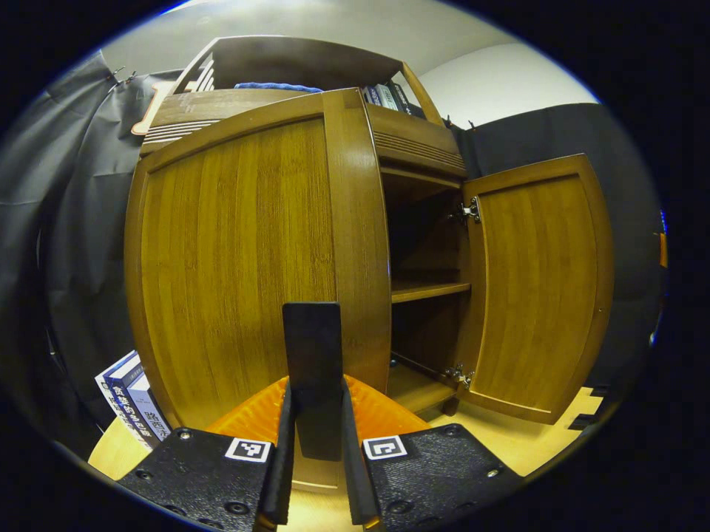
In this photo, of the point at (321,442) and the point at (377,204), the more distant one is the point at (377,204).
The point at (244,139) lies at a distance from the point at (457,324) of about 17.9 inches.
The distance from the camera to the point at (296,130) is 5.6 inches.
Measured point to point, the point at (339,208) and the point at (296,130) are 3.1 inches apart.
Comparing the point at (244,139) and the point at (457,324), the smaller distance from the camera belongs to the point at (244,139).
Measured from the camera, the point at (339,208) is 5.7 inches away.
